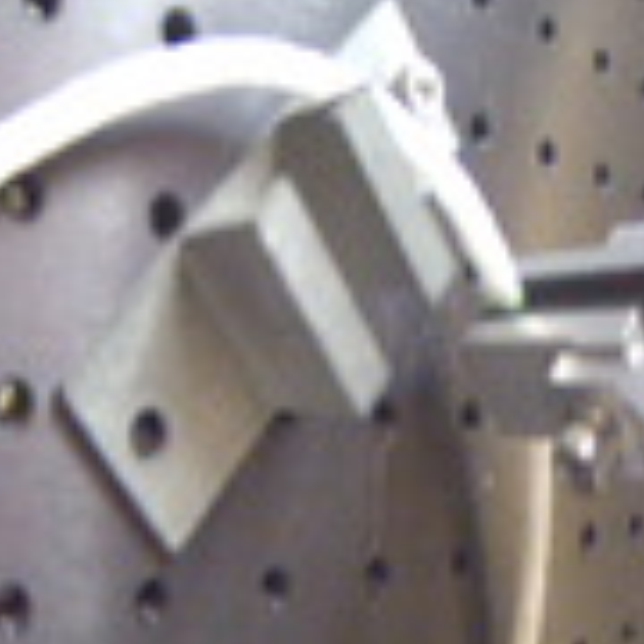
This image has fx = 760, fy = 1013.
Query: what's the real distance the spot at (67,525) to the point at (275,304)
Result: 1.7 inches
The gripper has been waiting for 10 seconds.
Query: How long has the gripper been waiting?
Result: 10 seconds
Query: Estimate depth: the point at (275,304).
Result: 4.3 inches
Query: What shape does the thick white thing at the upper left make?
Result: It bends in a smooth arch and then slopes down to the right.
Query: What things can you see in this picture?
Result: A metal bracket, a white cable, a gripper and a surface with holes
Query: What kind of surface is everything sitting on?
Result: It is a greyish metal-looking board with rows of round holes.
